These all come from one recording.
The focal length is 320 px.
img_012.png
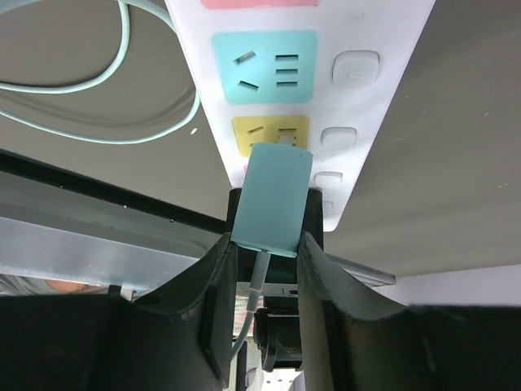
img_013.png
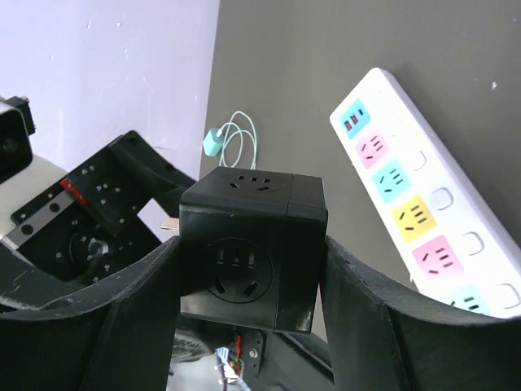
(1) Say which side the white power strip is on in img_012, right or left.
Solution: right
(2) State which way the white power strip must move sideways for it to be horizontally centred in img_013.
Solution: left
